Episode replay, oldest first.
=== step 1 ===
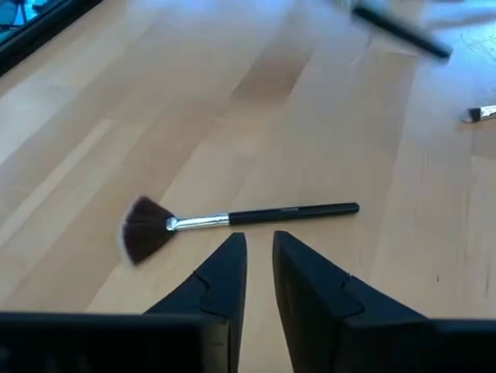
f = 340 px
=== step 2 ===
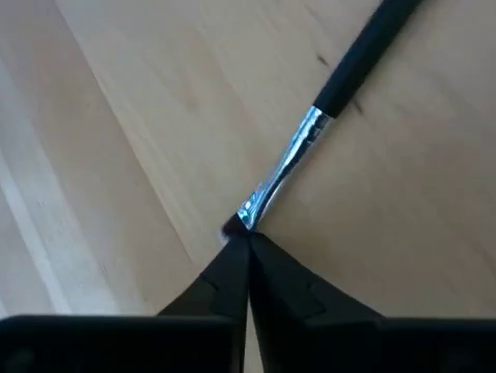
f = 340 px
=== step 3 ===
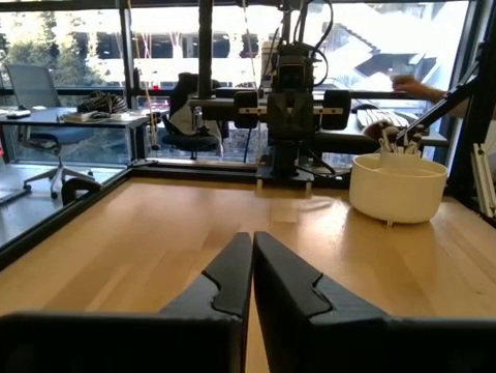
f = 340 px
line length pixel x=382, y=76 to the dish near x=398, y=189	2.815 m
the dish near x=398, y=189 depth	0.550 m
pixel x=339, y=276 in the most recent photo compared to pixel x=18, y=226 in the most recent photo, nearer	pixel x=339, y=276 in the most recent photo
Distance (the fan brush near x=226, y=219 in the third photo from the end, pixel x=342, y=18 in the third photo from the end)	0.287 m
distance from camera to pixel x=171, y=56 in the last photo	3.133 m
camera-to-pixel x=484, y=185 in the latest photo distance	0.669 m
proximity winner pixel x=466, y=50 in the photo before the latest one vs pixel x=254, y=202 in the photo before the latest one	pixel x=466, y=50 in the photo before the latest one
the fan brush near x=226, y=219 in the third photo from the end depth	0.219 m
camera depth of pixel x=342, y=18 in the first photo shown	0.380 m
